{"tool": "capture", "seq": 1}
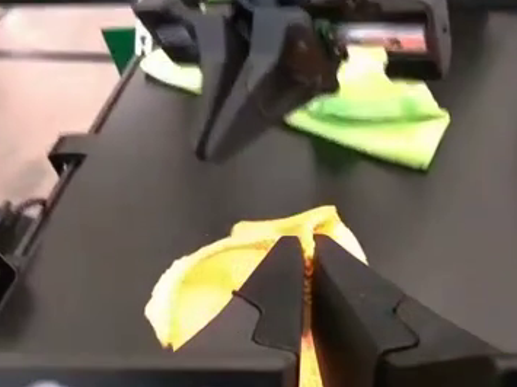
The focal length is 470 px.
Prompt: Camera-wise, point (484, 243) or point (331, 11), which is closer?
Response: Point (331, 11).

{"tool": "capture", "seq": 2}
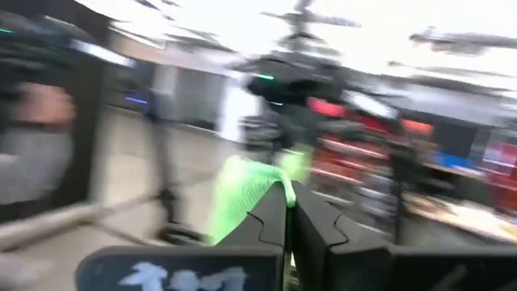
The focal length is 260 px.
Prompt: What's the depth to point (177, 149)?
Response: 3935 mm.

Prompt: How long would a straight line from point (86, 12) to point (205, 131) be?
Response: 2479 mm.

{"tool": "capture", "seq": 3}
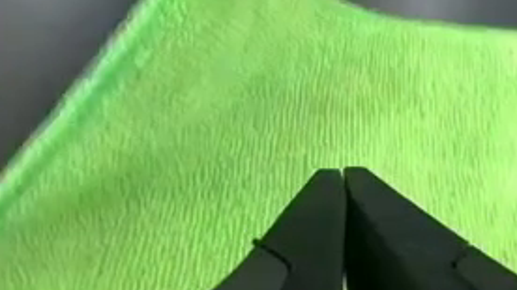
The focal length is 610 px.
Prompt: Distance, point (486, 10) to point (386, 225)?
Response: 154 mm.

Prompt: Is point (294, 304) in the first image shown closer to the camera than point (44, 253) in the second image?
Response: Yes.

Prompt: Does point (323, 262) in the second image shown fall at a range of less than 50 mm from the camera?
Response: No.

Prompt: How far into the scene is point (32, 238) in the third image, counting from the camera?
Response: 146 mm.

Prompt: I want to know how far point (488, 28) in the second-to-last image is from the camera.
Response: 3180 mm.

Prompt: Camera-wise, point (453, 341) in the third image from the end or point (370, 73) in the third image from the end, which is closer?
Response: Point (453, 341) in the third image from the end.

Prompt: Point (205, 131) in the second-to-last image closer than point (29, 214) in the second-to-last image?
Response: No.

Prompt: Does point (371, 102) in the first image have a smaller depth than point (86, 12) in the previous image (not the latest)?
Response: Yes.

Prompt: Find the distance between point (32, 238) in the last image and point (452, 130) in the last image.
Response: 113 mm.

